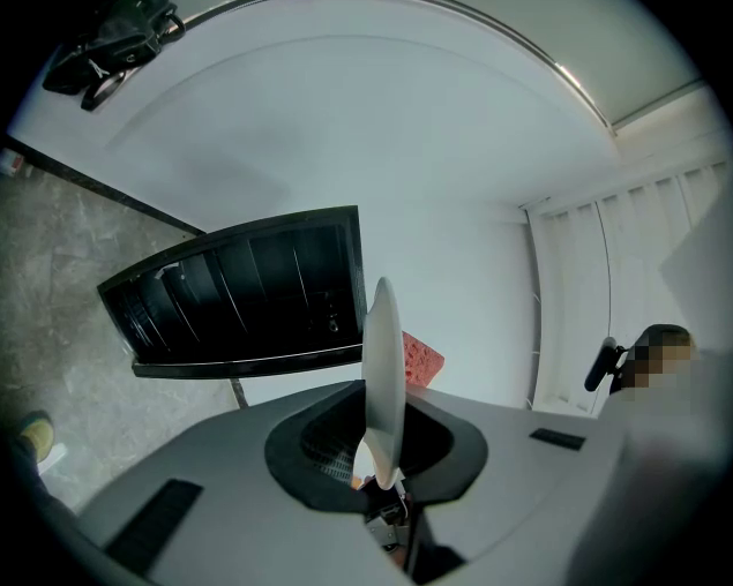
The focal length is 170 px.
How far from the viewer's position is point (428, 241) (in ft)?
3.781

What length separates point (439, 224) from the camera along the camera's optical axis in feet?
3.783

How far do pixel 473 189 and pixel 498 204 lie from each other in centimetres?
48.4

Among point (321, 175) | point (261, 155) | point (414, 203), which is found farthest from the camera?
point (414, 203)

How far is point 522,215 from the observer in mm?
1282

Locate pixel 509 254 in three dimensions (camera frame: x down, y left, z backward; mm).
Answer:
(-350, -1295, -1288)

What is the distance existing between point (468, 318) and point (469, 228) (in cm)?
71.0

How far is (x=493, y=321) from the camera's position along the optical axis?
4.196 feet

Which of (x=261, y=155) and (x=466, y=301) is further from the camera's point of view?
(x=466, y=301)

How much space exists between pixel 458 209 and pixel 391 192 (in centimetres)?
58.4

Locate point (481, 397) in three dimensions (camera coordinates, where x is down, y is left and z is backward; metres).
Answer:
(0.988, -1.077, -1.310)

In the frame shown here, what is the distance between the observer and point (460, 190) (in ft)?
3.312

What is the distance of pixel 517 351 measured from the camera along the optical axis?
135.2 cm

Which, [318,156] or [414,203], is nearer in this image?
[318,156]

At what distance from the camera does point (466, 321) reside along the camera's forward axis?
4.041 ft

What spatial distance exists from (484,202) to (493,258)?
19.05 inches

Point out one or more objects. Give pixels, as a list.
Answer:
- plate [381,366]
- wedge [420,361]

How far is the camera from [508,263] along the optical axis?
4.230 feet
